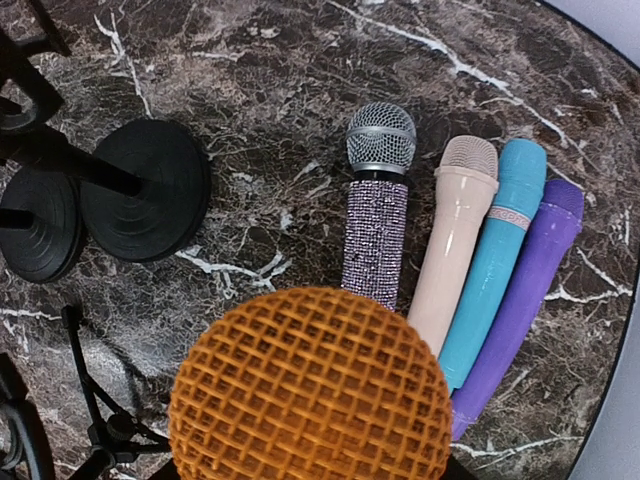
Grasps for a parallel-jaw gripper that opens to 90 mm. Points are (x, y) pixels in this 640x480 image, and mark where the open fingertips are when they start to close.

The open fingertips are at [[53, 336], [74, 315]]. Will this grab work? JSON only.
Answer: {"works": false, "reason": "off_balance"}

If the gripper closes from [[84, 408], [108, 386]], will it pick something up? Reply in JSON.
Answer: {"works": true}

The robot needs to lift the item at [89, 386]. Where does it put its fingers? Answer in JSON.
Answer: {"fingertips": [[80, 392], [108, 383]]}

